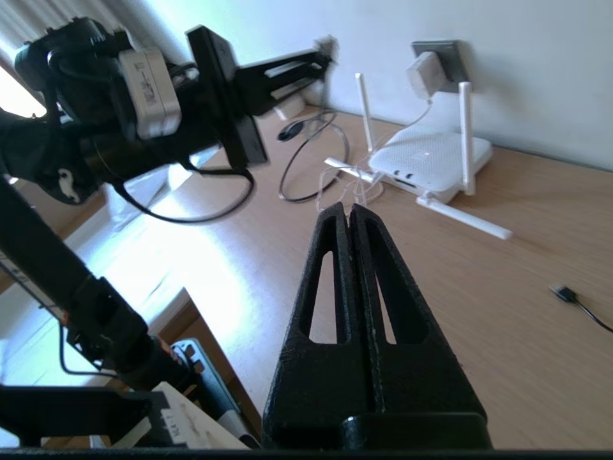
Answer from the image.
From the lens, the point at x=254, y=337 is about 68.1cm away.
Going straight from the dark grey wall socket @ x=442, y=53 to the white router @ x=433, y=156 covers 15.7cm.
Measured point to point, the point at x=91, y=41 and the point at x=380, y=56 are 51.9cm apart.
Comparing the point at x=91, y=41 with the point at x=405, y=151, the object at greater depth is the point at x=405, y=151.
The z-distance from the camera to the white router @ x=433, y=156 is 68.3cm.
